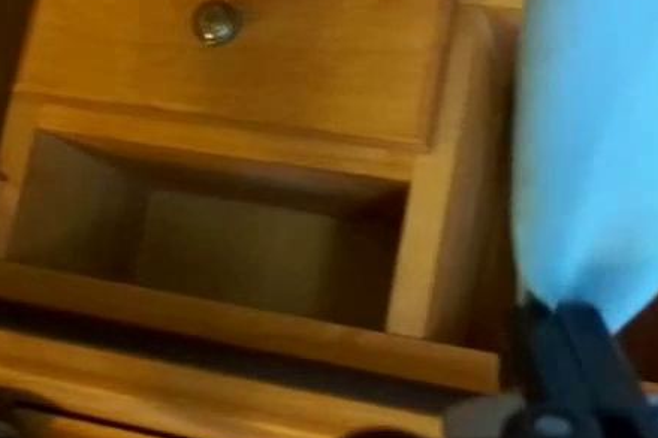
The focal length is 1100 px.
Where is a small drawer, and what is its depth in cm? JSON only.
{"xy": [290, 45], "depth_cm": 49.8}
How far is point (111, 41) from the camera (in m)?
0.52
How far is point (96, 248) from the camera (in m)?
0.60
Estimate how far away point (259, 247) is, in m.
0.62
